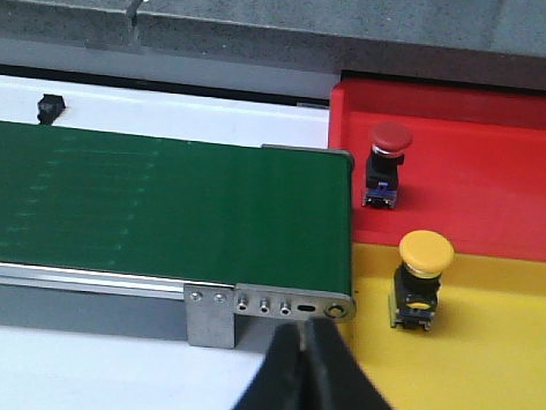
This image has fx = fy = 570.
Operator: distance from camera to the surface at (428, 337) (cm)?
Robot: 42.4 cm
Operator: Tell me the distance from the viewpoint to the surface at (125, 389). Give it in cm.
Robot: 39.1 cm
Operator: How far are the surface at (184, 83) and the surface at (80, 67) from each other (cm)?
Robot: 11.7 cm
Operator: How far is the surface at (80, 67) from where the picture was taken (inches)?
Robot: 26.0 in
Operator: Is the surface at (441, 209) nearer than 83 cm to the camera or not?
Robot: yes
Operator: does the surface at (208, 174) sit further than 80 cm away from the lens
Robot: no
